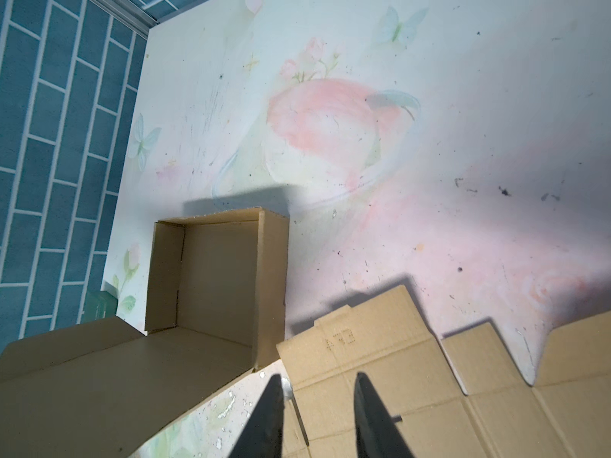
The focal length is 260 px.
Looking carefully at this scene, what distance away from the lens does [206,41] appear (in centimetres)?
42.7

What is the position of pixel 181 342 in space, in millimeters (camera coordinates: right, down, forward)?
(-147, 127, 308)

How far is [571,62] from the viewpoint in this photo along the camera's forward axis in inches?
6.69

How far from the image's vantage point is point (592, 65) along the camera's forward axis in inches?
6.45

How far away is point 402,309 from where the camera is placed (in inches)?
7.89

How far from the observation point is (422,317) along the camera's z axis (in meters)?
0.200

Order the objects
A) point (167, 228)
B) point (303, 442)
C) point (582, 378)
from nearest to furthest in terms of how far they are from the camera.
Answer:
point (582, 378) → point (303, 442) → point (167, 228)

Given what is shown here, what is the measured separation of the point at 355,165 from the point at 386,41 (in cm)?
11.3

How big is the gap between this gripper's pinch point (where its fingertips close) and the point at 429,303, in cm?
14.2

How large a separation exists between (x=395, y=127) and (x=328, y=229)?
0.349 feet

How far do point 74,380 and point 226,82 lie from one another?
366 millimetres

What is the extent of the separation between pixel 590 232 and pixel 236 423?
1.182 feet

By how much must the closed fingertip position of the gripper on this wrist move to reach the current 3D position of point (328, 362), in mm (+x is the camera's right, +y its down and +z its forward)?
(19, 57, 134)

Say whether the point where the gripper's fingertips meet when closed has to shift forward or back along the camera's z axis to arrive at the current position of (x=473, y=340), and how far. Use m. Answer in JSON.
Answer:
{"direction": "forward", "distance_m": 0.084}

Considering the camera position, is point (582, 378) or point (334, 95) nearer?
point (582, 378)

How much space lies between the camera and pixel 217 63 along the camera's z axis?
403 mm

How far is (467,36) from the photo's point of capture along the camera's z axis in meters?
0.209

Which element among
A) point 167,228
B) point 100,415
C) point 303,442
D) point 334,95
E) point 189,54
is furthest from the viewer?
point 189,54

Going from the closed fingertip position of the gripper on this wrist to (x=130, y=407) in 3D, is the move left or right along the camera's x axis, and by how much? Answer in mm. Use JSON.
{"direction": "left", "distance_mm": 125}

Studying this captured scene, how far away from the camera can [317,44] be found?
0.971 ft

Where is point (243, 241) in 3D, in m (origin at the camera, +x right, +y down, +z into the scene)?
(-0.075, 0.015, 0.321)

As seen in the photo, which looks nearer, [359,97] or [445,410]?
[445,410]

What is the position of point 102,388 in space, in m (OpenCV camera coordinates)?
(-0.161, 0.119, 0.207)

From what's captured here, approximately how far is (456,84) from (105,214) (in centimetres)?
68.3

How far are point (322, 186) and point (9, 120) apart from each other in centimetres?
56.5

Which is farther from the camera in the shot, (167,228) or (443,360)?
(167,228)

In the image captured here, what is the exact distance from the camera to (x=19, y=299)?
0.498 meters
